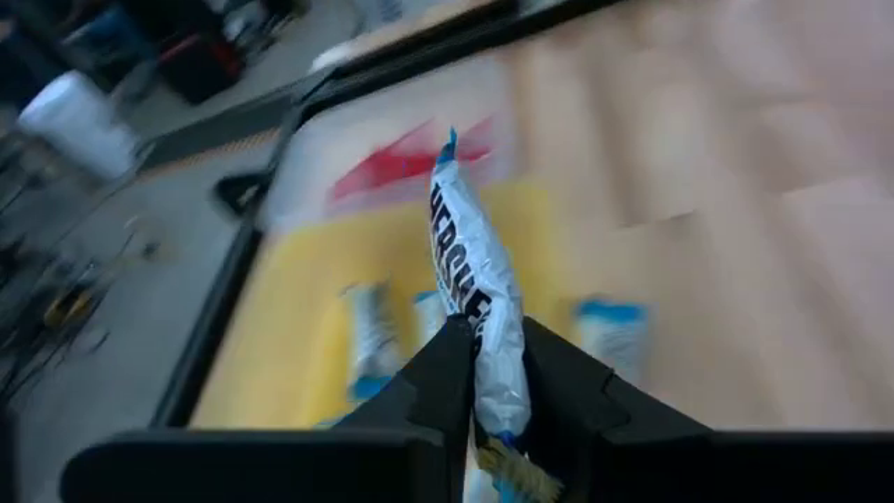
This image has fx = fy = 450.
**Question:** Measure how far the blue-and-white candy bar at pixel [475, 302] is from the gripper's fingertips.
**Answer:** 13 mm

